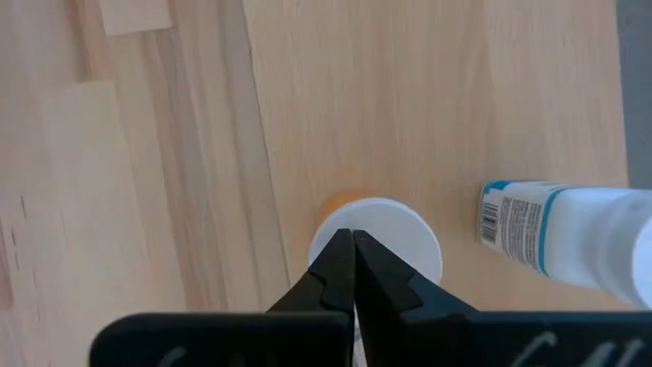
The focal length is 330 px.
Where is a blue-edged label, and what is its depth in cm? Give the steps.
Pixel: (520, 226)
Opposite edges: (508, 255), (529, 180)
Apparent size = √((529 - 508)² + (255 - 180)²) = 78 px
Real size ≈ 3.4 cm
Distance = focal length × real size / apparent size = 330 × 3.4 / 78 = 14.4 cm
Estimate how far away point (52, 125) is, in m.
0.208
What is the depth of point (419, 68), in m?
0.170
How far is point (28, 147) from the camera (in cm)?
20.8
